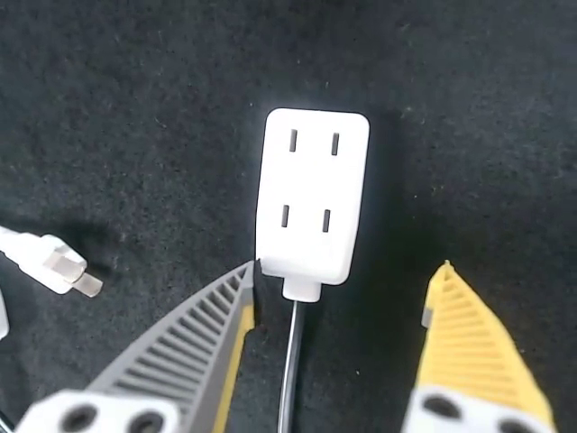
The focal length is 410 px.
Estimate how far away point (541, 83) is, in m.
0.125
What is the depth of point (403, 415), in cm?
13.5
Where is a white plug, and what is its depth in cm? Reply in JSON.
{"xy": [42, 257], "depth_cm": 14.2}
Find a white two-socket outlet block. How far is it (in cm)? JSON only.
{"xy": [315, 149], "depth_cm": 11.8}
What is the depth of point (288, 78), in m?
0.142
